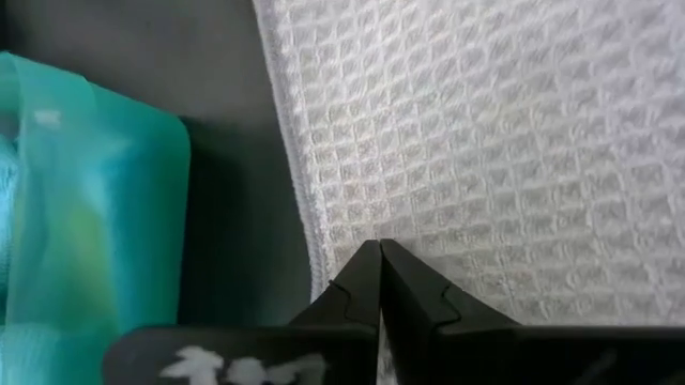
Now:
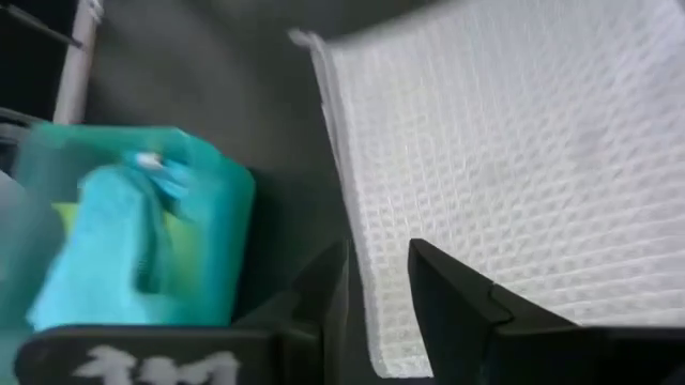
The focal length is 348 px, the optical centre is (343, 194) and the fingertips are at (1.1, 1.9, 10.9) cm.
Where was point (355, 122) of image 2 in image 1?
[296, 33]
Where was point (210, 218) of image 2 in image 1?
[107, 196]
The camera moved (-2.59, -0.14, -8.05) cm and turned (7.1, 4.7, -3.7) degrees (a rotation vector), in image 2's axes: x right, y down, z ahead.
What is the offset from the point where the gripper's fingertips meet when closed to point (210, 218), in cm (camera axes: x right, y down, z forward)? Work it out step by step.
Match in image 1: (107, 196)
Lens distortion: small
Without the rotation = (107, 196) rotated by (-7.1, -4.7, 3.7) degrees = (60, 224)
Disparity in x = 60 - 210 = -150 px
Pixels from centre = 60 - 343 = -283 px
Depth = (focal length × move right - pixels from centre × move ahead) / disparity = (348 × (-2.59) - (-283) × (-8.05)) / (-150) = (-901.32 - 2278.15) / (-150) = -3179.47 / (-150) = 21.2 cm
Right of the camera = (x - centre x) × depth / focal length = (210 - 343) × 21.2 / 348 = -8.1 cm
Down from the camera = (y - centre y) × depth / focal length = (218 - 194) × 21.2 / 348 = 1.5 cm
Offset = (right, down, depth) - fingertips = (-8.1, 1.5, 21.2) - (1.1, 1.9, 10.9) = (-9.2, -0.4, 10.3) cm
Is that point where the fingertips would close? no
